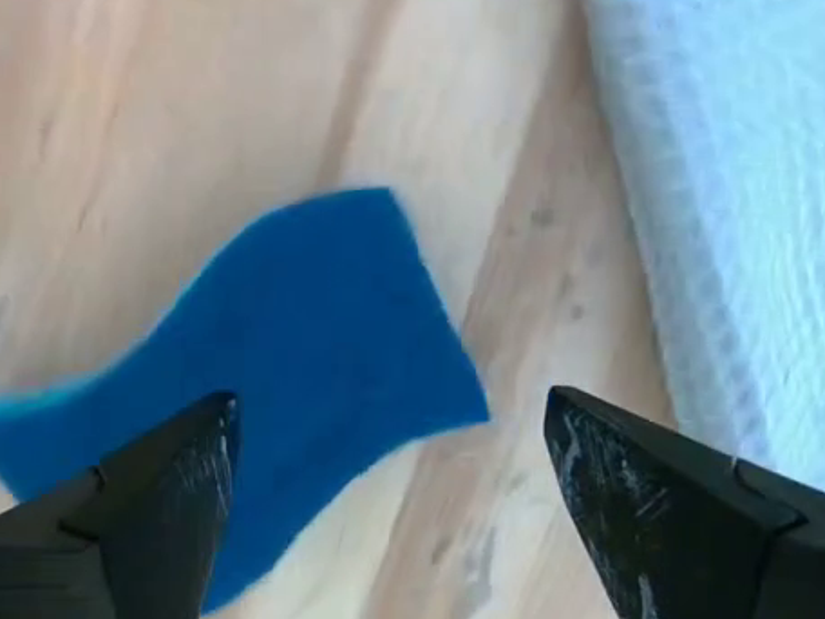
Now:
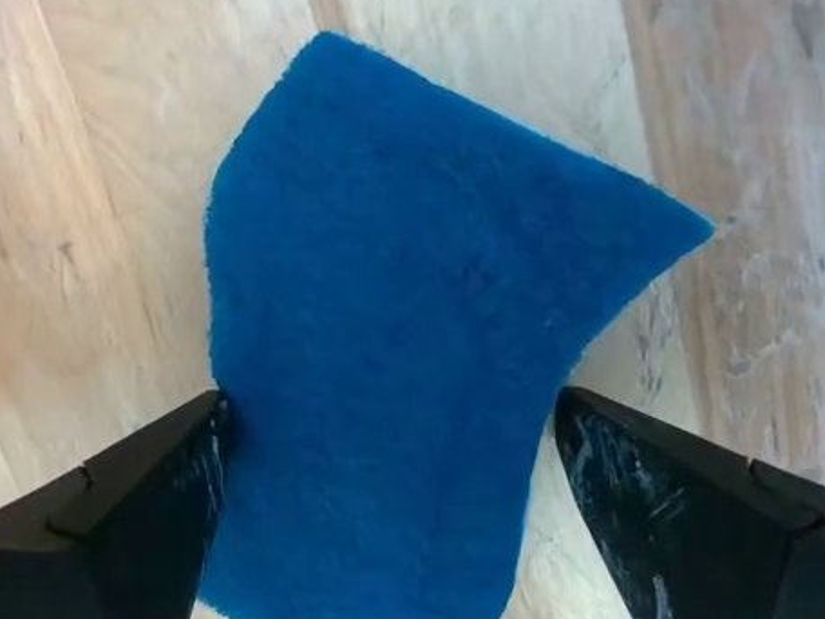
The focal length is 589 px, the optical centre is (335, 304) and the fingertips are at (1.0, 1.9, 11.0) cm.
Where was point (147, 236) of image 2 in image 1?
[124, 162]
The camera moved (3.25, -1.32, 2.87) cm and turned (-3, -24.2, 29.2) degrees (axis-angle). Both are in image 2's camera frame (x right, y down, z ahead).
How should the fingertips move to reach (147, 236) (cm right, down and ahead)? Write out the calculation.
Same point in image 1: (124, 162)
Lens distortion: small
Without the rotation = (124, 162) rotated by (3, 24.2, -29.2) degrees = (324, 196)
Shift in x = 324 - 147 = 177 px
Pixels from centre = 324 - 335 = -11 px
Depth = (focal length · move right - pixels from centre · move ahead) / shift = (589 · 3.25 - (-11) · 2.87) / 177 = (1914.25 - (-31.57)) / 177 = 1945.82 / 177 = 11.0 cm
Right of the camera = (x - centre x) · depth / focal length = (147 - 335) · 11.0 / 589 = -3.5 cm
Down from the camera = (y - centre y) · depth / focal length = (236 - 304) · 11.0 / 589 = -1.3 cm
Offset = (right, down, depth) - fingertips = (-3.5, -1.3, 11.0) - (1.0, 1.9, 11.0) = (-4.5, -3.2, 0.0) cm
Between the fingers? no
